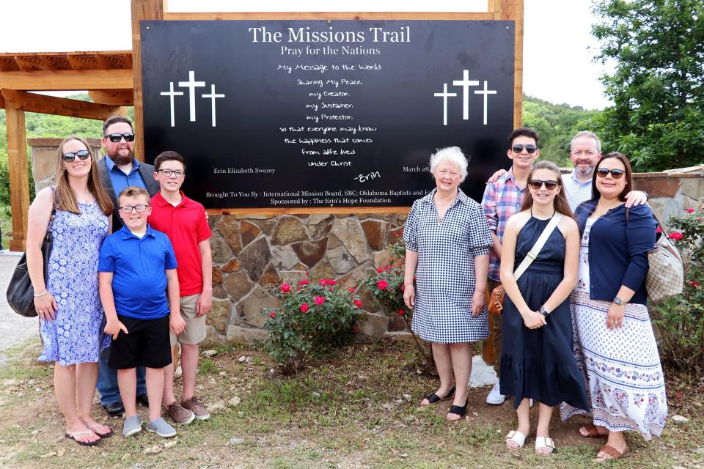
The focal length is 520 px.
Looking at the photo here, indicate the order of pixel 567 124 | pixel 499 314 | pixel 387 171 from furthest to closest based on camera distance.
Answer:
pixel 567 124 > pixel 387 171 > pixel 499 314

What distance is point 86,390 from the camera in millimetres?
2738

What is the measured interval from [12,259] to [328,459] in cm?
763

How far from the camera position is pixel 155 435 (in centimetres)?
279

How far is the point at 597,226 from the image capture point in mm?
2486

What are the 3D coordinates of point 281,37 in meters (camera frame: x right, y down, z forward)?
(-0.53, -1.48, 3.92)

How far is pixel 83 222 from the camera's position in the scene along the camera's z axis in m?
2.61

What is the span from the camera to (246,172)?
398 cm

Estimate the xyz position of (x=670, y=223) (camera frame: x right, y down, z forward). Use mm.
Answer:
(2133, -76, 3488)

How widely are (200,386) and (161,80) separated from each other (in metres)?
2.23

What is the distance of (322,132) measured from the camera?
13.0ft

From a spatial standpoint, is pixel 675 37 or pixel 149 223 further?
pixel 675 37

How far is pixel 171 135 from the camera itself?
12.8 feet

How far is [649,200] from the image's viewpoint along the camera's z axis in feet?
12.4

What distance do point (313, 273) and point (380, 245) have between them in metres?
0.59

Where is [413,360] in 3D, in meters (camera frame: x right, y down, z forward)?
(0.45, 0.93, 3.84)

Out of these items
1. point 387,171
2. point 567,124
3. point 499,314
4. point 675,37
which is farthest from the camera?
point 567,124

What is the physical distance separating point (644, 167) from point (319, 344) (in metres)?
11.3

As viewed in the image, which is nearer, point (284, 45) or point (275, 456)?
point (275, 456)

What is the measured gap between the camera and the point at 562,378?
99.7 inches

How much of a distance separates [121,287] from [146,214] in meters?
0.39

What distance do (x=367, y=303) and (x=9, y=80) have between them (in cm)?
771
